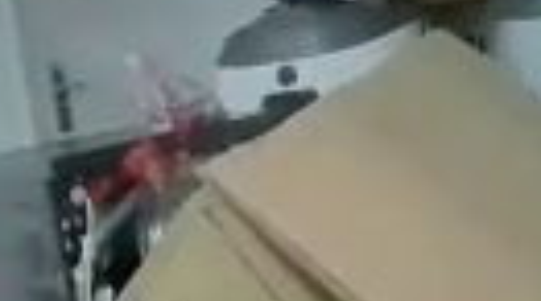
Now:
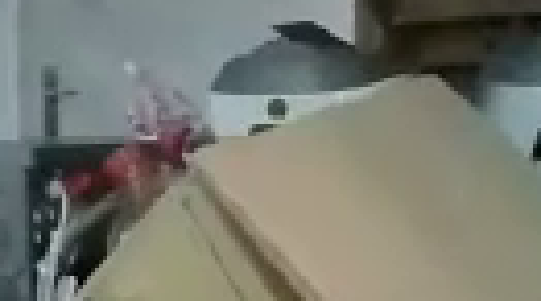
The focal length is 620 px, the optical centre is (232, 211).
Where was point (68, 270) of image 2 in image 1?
[103, 276]
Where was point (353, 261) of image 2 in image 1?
[383, 250]
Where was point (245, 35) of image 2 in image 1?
[243, 4]
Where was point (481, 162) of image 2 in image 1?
[498, 117]
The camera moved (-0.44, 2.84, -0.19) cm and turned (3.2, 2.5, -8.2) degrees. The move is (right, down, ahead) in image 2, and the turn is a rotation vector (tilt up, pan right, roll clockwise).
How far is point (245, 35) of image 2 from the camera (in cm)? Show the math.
Same point in image 1: (243, 4)
Lens distortion: too large to triangulate
Estimated depth ≈ 375.1 cm
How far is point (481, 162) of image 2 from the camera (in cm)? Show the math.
Same point in image 1: (498, 117)
Lens distortion: too large to triangulate
Estimated depth ≈ 66.4 cm
